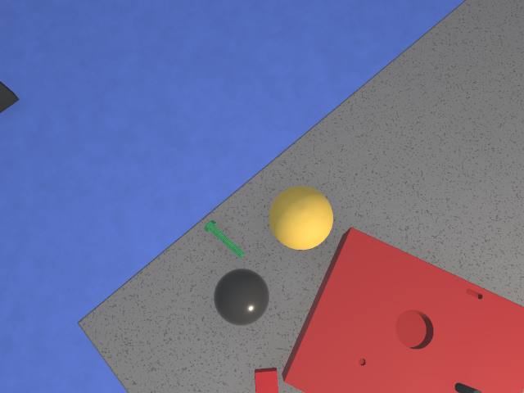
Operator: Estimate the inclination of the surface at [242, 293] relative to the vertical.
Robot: 83 degrees
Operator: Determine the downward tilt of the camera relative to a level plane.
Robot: 75 degrees
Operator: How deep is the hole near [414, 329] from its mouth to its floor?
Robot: 1.8cm
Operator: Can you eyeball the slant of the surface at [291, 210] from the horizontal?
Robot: 22 degrees
